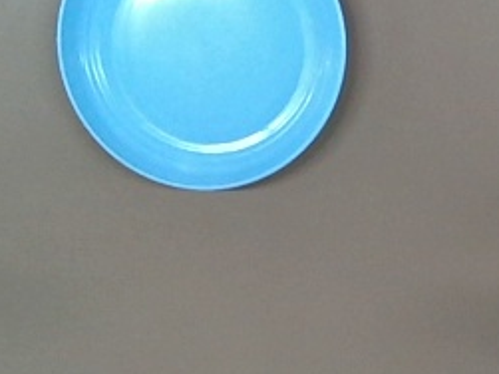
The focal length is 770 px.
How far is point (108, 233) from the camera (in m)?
0.576
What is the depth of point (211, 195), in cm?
56.9
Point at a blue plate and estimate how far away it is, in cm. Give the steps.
Pixel: (203, 34)
Endpoints: (58, 43), (344, 43)
Size in the image = 344 − 58 = 286 px
Physical size ≈ 19.8 cm
Distance from the camera = focal length × physical size ÷ size in the image = 770 × 19.8 ÷ 286 = 53.3 cm
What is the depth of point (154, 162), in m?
0.550
